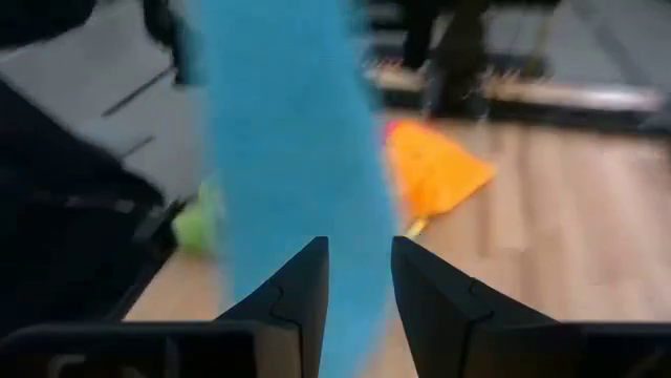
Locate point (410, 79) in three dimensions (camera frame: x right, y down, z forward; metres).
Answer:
(0.179, -0.258, 0.791)

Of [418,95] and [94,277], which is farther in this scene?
[418,95]

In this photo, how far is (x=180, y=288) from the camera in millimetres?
428

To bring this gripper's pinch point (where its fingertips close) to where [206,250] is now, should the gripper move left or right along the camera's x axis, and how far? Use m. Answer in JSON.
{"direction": "left", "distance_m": 0.176}

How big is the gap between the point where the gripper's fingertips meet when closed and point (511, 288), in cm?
37.8

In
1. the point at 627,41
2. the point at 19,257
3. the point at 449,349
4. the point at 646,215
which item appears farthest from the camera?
the point at 627,41

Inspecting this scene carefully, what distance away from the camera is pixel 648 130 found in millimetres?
612

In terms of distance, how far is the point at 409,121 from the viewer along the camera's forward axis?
67.4cm

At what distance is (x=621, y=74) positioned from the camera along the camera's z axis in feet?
7.862

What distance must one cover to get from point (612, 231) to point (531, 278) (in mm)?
157

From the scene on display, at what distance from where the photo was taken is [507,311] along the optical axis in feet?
0.203

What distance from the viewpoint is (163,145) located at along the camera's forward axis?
0.668 m

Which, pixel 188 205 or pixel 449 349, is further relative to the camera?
pixel 188 205

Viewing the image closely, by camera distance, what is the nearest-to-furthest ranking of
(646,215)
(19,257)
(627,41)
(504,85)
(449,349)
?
(449,349) < (19,257) < (646,215) < (504,85) < (627,41)

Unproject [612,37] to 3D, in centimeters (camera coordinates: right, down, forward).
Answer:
(237.1, -129.9, 286.6)

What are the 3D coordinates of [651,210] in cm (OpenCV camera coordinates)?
(46.0, 2.9, 48.8)

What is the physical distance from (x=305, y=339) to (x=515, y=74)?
896mm

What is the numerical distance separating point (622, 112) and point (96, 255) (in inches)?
36.27

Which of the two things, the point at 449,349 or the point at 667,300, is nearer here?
the point at 449,349

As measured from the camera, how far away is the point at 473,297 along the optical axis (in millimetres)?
67

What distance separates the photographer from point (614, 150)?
58.9 centimetres

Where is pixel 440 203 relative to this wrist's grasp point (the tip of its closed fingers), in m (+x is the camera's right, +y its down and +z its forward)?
(0.142, -0.001, 0.376)

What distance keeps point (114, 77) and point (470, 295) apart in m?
2.634

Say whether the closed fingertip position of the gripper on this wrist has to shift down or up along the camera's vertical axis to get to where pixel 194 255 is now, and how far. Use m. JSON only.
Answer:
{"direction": "down", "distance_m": 0.070}

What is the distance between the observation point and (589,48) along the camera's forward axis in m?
2.714

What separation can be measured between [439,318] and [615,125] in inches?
29.99

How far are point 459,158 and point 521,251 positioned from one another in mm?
177
